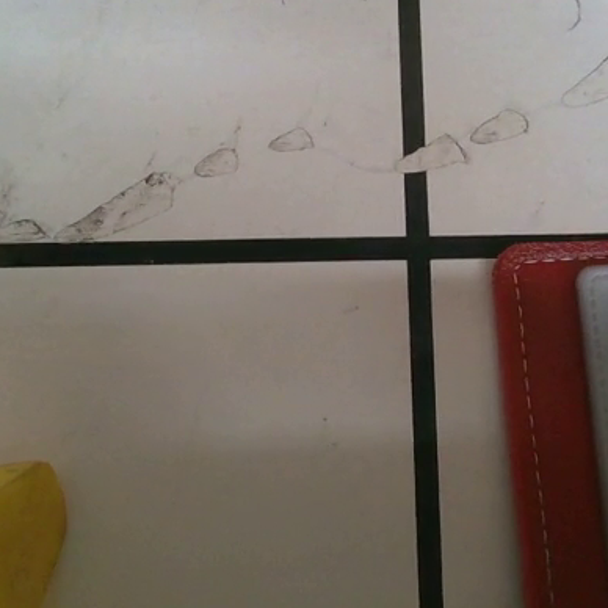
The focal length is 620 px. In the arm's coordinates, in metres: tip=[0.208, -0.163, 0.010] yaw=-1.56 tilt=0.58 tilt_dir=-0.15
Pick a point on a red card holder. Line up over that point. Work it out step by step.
Red card holder: pixel (568, 591)
Where the gripper would land: (362, 486)
Offset right in the picture ≈ 0.032 m
Offset up in the picture ≈ -0.016 m
Picture right, in the arm's axes = (cos(yaw), sin(yaw)) = (cos(-1.56), sin(-1.56)) = (0.011, -1.000)
Picture up, in the arm's axes = (-sin(yaw), cos(yaw)) = (1.000, 0.011)
Move = offset right × picture right + offset up × picture up = 0.032 × (0.011, -1.000) + (-0.016) × (1.000, 0.011) = (-0.016, -0.032) m
Goal = tip + move = (0.208, -0.163) + (-0.016, -0.032) = (0.192, -0.195) m
Distance to move = √((-0.016)² + (-0.032)²) = 0.036 m
Lined up before the move (within 0.02 m)? 0.036 ≥ 0.02, so no
